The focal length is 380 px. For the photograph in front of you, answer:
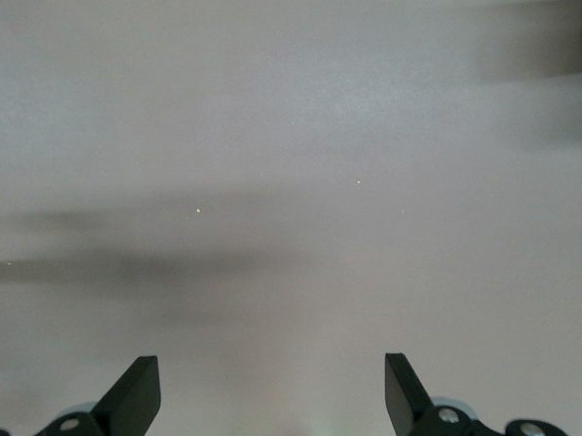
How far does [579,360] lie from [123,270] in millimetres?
770

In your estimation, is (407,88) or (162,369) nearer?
(407,88)

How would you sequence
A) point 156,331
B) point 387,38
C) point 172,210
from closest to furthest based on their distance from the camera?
point 387,38 < point 172,210 < point 156,331

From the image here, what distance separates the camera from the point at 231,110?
55.4cm

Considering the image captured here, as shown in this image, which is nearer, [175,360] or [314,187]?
[314,187]

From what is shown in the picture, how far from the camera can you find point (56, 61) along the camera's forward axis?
545 mm

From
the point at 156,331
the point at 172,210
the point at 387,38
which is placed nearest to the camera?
the point at 387,38

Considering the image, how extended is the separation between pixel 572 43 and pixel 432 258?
1.177 ft

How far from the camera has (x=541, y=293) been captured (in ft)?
1.982

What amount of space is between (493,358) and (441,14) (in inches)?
21.46

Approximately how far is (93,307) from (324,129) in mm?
467

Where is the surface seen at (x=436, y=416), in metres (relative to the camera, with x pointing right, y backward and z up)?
(0.040, -0.104, -0.055)

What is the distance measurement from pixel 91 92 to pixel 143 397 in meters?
0.537

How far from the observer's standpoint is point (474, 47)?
1.734 ft

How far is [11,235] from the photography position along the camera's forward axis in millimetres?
601

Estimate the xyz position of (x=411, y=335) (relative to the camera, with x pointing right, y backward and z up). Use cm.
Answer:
(19.9, -62.5, -19.5)

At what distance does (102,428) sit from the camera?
0.364 ft

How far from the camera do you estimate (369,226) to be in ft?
1.926

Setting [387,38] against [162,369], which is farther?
[162,369]

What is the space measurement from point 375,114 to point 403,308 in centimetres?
31.0

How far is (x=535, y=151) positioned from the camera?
0.557m

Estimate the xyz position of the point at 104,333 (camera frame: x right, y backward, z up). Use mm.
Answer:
(-309, -635, -192)

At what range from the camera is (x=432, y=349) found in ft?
2.064
